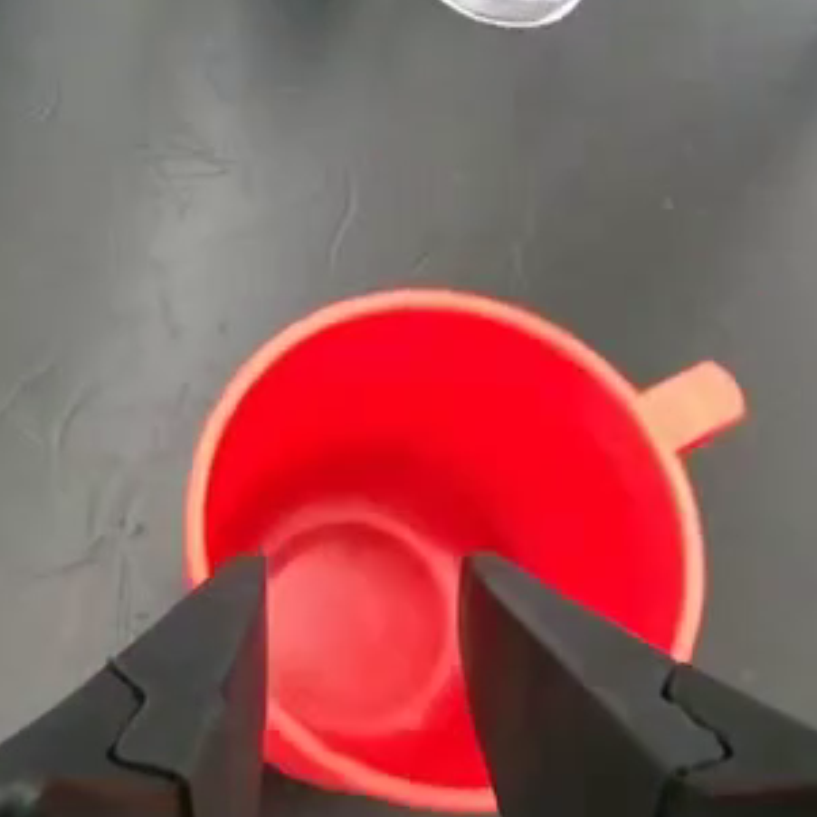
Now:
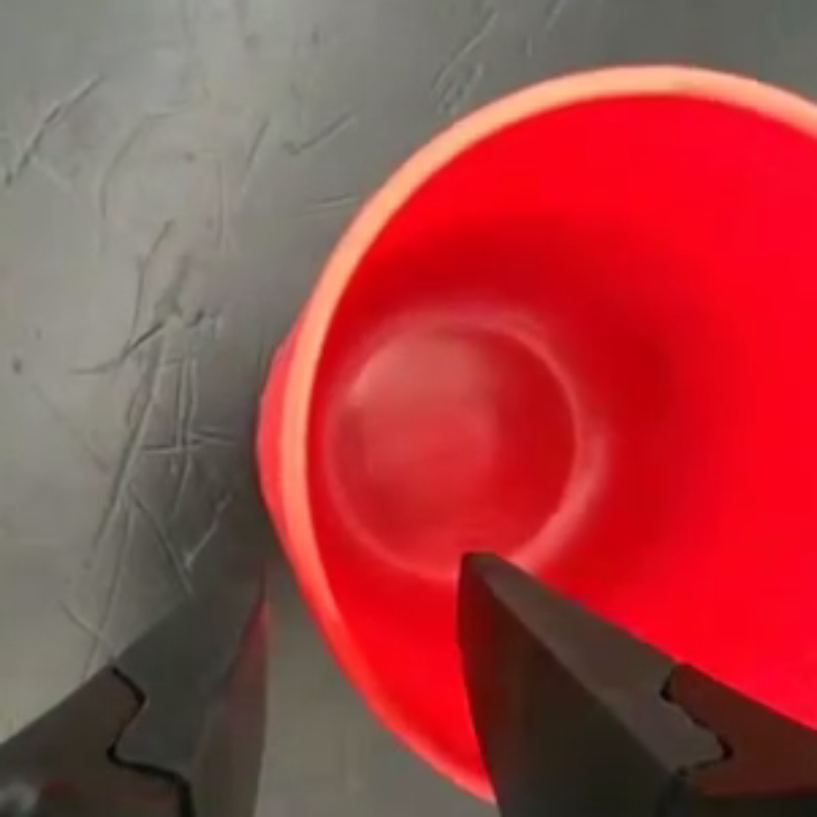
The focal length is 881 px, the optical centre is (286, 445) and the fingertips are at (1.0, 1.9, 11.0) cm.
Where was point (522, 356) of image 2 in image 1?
[392, 540]
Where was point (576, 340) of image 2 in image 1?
[429, 515]
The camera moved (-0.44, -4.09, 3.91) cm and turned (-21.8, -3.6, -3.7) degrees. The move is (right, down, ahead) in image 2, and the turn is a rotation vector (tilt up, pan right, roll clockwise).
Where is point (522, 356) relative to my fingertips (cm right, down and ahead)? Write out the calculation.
Match in image 1: (392, 540)
Lens distortion: small
With the camera's turn undone = (392, 540) rotated by (21.8, 3.6, 3.7) degrees = (458, 207)
Parallax in y = 207 - 356 = -149 px
Pixels from centre = 207 - 445 = -238 px
Depth = (focal length * move down - pixels from centre * move ahead) / parallax = (881 * (-4.09) - (-238) * 3.91) / (-149) = (-3603.29 - (-930.58)) / (-149) = -2672.71 / (-149) = 17.9 cm
Right of the camera = (x - centre x) * depth / focal length = (522 - 286) * 17.9 / 881 = 4.8 cm
Down from the camera = (y - centre y) * depth / focal length = (356 - 445) * 17.9 / 881 = -1.8 cm
Offset = (right, down, depth) - fingertips = (4.8, -1.8, 17.9) - (1.0, 1.9, 11.0) = (3.8, -3.7, 6.9) cm
If I closed now, would that point be between the fingertips? no
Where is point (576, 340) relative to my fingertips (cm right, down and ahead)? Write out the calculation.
Match in image 1: (429, 515)
Lens distortion: small
With the camera's turn undone = (429, 515) rotated by (21.8, 3.6, 3.7) degrees = (501, 182)
Parallax in y = 182 - 340 = -158 px
Pixels from centre = 182 - 445 = -263 px
Depth = (focal length * move down - pixels from centre * move ahead) / parallax = (881 * (-4.09) - (-263) * 3.91) / (-158) = (-3603.29 - (-1028.33)) / (-158) = -2574.96 / (-158) = 16.3 cm
Right of the camera = (x - centre x) * depth / focal length = (576 - 286) * 16.3 / 881 = 5.4 cm
Down from the camera = (y - centre y) * depth / focal length = (340 - 445) * 16.3 / 881 = -1.9 cm
Offset = (right, down, depth) - fingertips = (5.4, -1.9, 16.3) - (1.0, 1.9, 11.0) = (4.4, -3.8, 5.3) cm
If I closed now, would that point be between the fingertips? no
